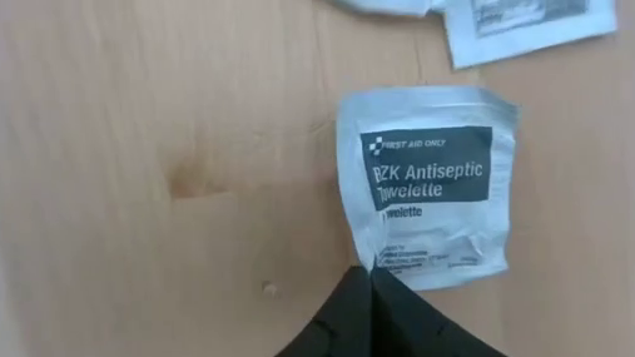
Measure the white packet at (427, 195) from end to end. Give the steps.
Physical span ≈ 5.7 cm
Edge pixels: (427, 87), (427, 288)
Apparent span = 288 - 87 = 201 px
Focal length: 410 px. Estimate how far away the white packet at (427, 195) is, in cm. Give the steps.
Depth = focal length × physical span / apparent span = 410 × 5.7 / 201 = 11.6 cm
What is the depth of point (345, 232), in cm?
11.8
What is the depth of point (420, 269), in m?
0.117
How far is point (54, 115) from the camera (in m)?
0.104
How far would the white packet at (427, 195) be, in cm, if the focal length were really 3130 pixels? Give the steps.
Depth = focal length × physical span / apparent span = 3130 × 5.7 / 201 = 88.8 cm
